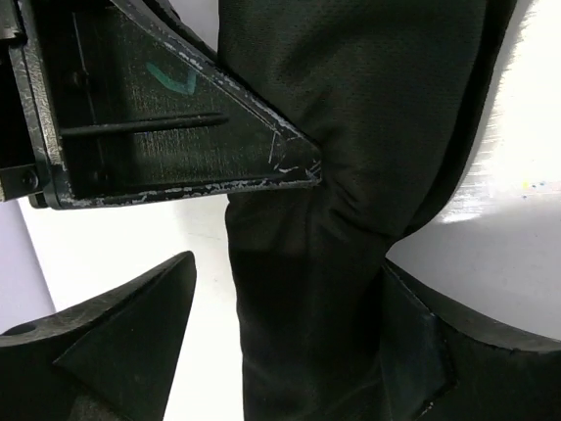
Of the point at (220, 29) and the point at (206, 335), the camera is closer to the point at (220, 29).
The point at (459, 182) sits 117 millimetres from the camera.
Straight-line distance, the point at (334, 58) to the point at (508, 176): 60 millimetres.
